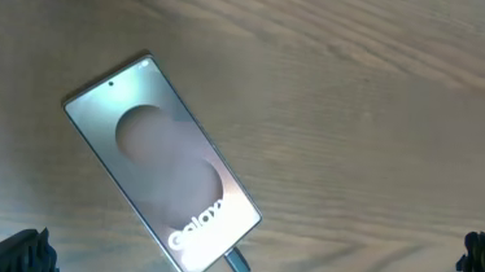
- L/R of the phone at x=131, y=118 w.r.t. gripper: Left
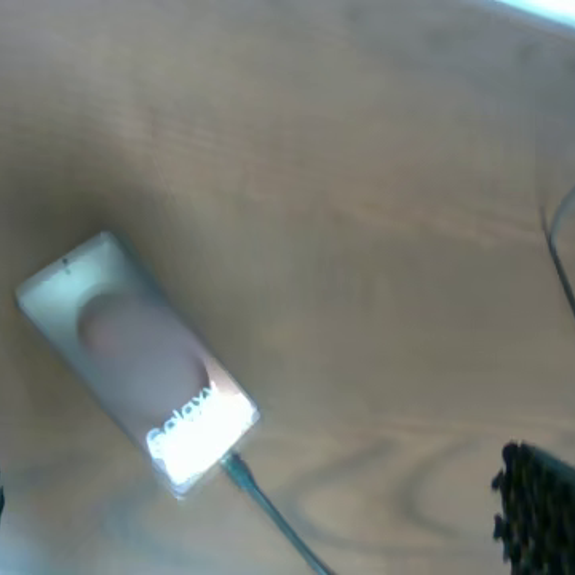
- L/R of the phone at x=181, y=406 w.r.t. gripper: Left
